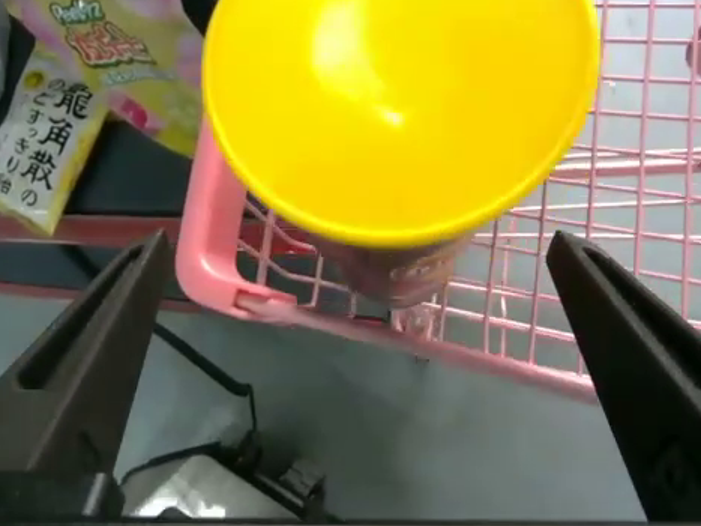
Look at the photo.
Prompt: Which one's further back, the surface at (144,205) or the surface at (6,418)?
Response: The surface at (144,205)

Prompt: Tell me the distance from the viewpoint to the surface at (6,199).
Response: 465 millimetres

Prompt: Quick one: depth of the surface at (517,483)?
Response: 801 millimetres

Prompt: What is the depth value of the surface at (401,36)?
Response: 92 millimetres

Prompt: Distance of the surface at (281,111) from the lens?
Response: 91 millimetres

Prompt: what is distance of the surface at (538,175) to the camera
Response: 86 millimetres

